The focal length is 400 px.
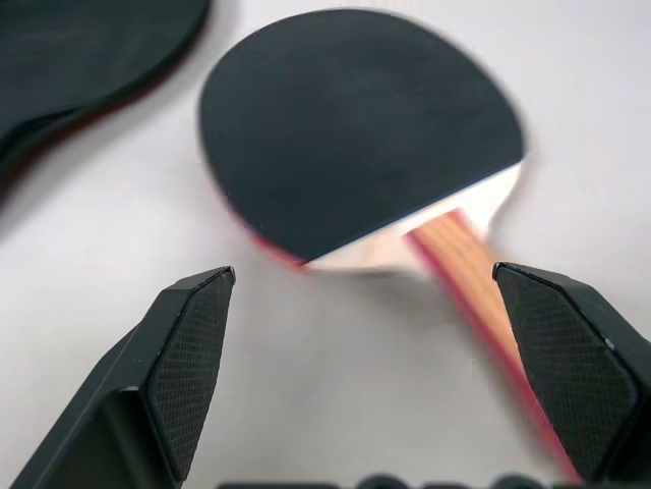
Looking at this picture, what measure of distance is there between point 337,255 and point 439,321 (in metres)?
0.049

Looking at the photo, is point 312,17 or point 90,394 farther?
point 312,17

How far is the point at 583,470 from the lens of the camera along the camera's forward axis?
68 mm

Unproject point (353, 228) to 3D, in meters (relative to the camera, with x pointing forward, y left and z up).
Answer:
(0.175, -0.014, 0.007)

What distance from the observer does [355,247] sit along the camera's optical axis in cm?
17.0

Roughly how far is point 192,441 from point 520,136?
7.88 inches

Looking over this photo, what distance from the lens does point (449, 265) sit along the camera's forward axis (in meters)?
0.161

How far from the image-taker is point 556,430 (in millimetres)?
77

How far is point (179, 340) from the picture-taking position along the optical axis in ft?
0.226

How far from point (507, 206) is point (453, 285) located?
0.195ft

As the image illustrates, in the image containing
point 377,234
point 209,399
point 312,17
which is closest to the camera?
point 209,399

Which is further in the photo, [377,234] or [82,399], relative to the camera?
[377,234]

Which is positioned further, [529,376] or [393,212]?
[393,212]

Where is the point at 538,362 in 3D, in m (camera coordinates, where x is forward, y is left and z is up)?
(0.084, -0.046, -0.025)

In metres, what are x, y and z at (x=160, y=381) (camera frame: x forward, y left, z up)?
(0.062, 0.025, -0.021)

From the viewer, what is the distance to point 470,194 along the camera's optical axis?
18.5cm

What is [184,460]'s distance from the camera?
7.0 centimetres

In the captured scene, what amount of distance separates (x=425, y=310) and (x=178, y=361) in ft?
0.383

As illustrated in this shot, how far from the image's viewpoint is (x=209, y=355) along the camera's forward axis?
0.086m

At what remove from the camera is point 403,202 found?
0.598ft

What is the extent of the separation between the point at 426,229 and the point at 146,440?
5.31 inches

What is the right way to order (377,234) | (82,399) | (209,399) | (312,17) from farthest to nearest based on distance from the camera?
(312,17) > (377,234) > (209,399) > (82,399)

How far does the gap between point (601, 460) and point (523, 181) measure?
0.517ft
